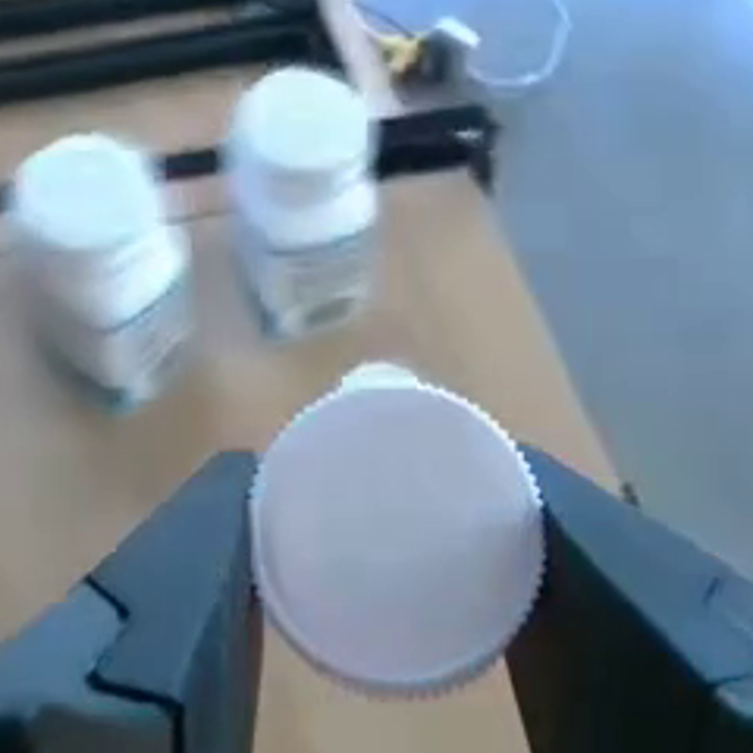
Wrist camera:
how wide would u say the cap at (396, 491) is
roughly 2.5 centimetres
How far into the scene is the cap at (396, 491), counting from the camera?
roughly 8.5 centimetres
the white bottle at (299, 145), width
roughly 4.2 centimetres
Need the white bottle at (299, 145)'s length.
roughly 8.2 centimetres
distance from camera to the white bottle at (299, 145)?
roughly 29.0 centimetres
